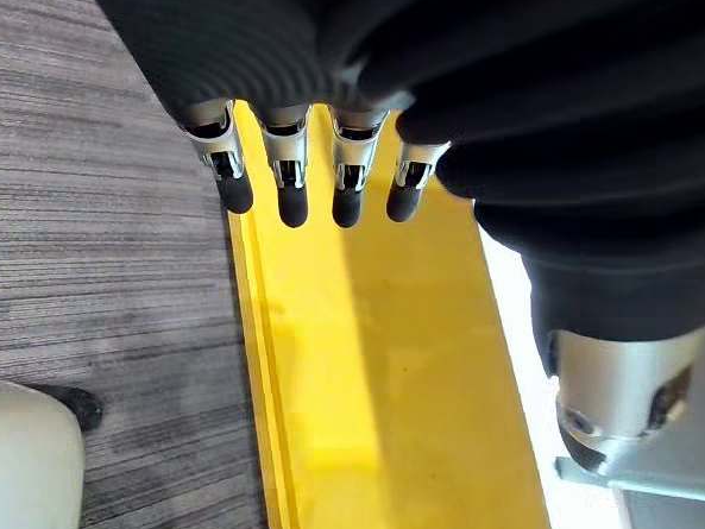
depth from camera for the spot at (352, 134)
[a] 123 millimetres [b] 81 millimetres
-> [a] 123 millimetres
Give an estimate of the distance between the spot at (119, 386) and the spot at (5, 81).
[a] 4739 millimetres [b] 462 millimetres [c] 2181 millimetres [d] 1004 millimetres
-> [b] 462 millimetres
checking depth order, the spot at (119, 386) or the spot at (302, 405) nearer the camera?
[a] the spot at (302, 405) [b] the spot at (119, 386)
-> [a] the spot at (302, 405)
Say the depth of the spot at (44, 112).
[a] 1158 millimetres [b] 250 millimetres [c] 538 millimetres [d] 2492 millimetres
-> [c] 538 millimetres
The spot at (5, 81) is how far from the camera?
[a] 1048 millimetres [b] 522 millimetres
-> [b] 522 millimetres
